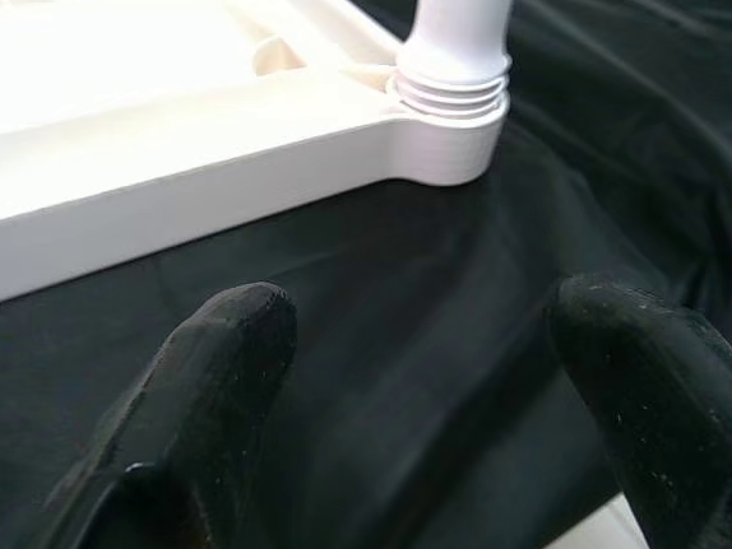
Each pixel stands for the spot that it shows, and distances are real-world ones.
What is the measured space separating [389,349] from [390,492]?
4.5cm

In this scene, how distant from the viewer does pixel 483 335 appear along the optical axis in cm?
18.3

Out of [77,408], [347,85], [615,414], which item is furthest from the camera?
[347,85]

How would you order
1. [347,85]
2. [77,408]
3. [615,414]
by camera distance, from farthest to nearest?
[347,85] > [77,408] > [615,414]

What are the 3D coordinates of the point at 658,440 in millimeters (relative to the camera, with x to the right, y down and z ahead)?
(39, 22, 68)

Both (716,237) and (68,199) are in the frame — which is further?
(716,237)

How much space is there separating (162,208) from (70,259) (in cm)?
3.3

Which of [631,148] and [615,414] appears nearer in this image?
[615,414]

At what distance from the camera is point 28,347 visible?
0.16 m

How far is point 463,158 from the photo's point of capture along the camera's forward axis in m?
0.21

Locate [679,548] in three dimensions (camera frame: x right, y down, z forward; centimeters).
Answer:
(4.0, 3.5, 6.6)

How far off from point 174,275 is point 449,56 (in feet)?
0.41

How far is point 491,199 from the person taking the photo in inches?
8.89

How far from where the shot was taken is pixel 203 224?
0.624 feet

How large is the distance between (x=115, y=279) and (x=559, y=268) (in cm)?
16.5

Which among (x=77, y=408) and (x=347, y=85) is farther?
(x=347, y=85)

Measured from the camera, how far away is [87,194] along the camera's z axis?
6.18 inches

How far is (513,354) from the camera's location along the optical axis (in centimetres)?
18.1

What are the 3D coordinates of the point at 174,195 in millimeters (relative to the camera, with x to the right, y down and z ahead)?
(-64, -26, 174)

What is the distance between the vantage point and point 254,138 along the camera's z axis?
0.18 metres

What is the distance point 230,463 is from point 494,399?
0.388 ft

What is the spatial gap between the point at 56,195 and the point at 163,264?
0.04 meters

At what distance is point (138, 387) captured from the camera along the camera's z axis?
0.222 feet
